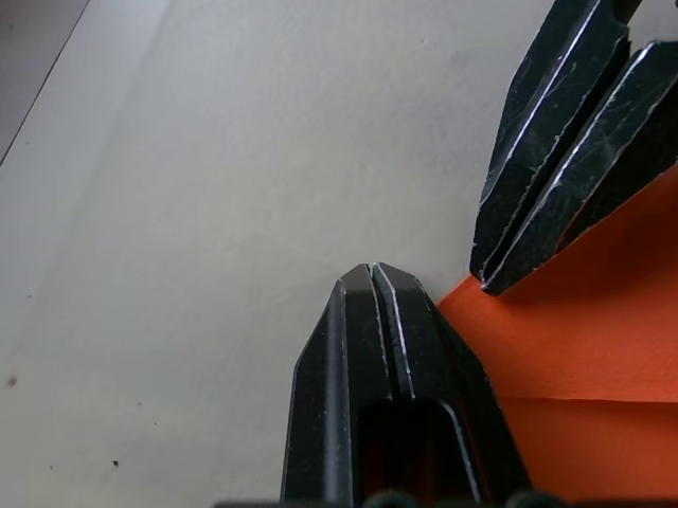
Depth of the surface at (624, 188) from the viewer (inches)?
2.8 inches.
What distance is the surface at (326, 377) from the camera at (inches)?
2.4 inches.
From the surface at (530, 328), how far is the surface at (624, 188) (inches)?
1.3 inches.
Find which of the surface at (333, 103) and the surface at (176, 422) lies farther from the camera.
The surface at (333, 103).
Range to the surface at (521, 284) (inches)?
3.5 inches.
Find the depth of the surface at (650, 260). Give it in inches.
3.3 inches.
What's the depth to the surface at (530, 328) (inches)?
3.4 inches.
